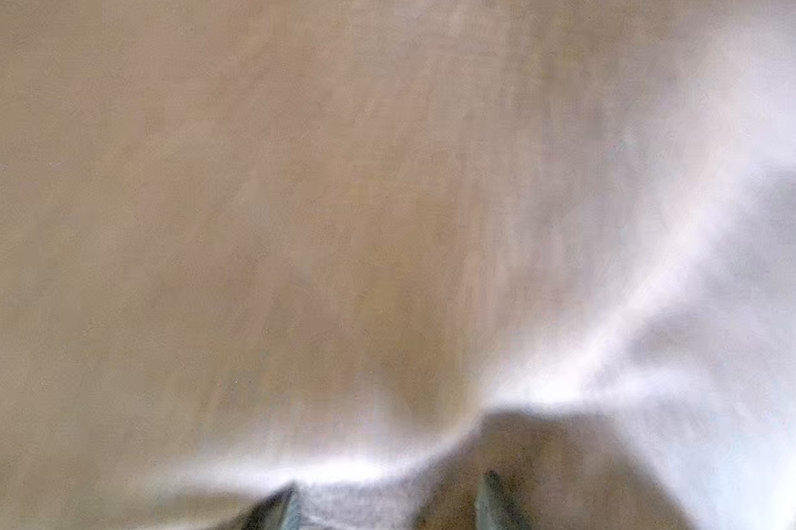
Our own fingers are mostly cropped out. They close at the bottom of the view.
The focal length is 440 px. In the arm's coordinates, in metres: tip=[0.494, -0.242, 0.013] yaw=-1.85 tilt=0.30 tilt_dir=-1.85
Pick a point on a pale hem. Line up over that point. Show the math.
Pale hem: pixel (350, 513)
Where the gripper would land: (377, 498)
Offset right in the picture ≈ -0.006 m
Offset up in the picture ≈ -0.004 m
Picture right, in the arm's axes = (cos(yaw), sin(yaw)) = (cos(-1.85), sin(-1.85)) = (-0.276, -0.961)
Picture up, in the arm's axes = (-sin(yaw), cos(yaw)) = (0.961, -0.276)
Move = offset right * picture right + offset up * picture up = -0.006 * (-0.276, -0.961) + (-0.004) * (0.961, -0.276) = (-0.002, 0.007) m
Target = tip + move = (0.494, -0.242) + (-0.002, 0.007) = (0.492, -0.235) m
Distance to move = sqrt((-0.002)^2 + 0.007^2) = 0.007 m
Lined up before moving (within 0.02 m)? 0.007 < 0.02, so yes
